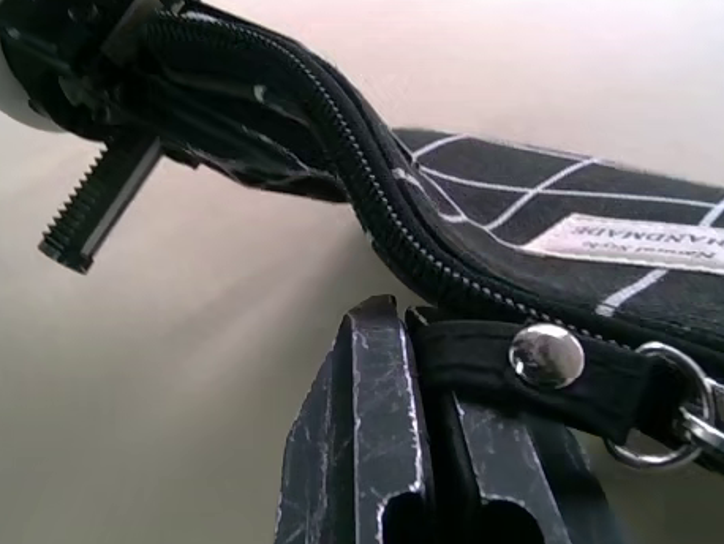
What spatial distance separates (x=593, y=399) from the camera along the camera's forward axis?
70 mm

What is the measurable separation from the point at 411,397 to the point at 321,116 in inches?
2.27

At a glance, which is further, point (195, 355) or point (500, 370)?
point (195, 355)

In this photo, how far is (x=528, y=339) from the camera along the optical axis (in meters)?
0.073

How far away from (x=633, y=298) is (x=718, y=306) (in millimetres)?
11

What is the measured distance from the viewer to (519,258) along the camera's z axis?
10.3 cm

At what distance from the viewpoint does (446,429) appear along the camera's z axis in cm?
6.9

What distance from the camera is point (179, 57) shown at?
116mm

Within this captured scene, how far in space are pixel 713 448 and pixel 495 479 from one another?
0.082 ft

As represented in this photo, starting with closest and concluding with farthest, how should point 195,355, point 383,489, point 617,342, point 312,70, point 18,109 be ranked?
point 383,489 < point 617,342 < point 312,70 < point 18,109 < point 195,355

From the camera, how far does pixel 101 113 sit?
14.2 cm

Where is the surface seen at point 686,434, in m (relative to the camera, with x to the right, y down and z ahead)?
(0.036, 0.018, 0.070)

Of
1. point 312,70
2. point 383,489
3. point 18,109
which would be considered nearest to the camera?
point 383,489

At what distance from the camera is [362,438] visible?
64 millimetres

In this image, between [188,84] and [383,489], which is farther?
[188,84]

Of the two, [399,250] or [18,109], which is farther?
[18,109]

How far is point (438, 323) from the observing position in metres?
0.081

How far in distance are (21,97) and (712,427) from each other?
0.482ft

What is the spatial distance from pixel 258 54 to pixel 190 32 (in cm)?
1.5

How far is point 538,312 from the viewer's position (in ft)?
0.278

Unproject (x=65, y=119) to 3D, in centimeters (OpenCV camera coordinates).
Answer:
(-6.9, -3.5, 14.2)

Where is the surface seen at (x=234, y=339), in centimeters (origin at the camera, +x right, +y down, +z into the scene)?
(-4.0, 2.1, 19.5)

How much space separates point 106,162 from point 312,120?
0.063 meters
